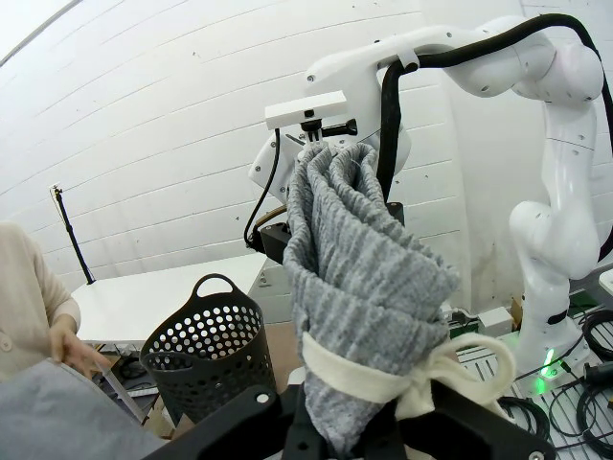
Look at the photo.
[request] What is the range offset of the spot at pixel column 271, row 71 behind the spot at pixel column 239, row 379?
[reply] about 1.07 meters
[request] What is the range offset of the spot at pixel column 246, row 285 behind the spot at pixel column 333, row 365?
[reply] about 1.12 meters
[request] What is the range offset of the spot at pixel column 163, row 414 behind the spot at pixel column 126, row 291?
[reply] about 0.26 meters
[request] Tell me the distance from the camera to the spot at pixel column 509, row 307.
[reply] about 1.75 meters
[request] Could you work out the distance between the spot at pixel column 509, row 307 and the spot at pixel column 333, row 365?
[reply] about 2.09 meters
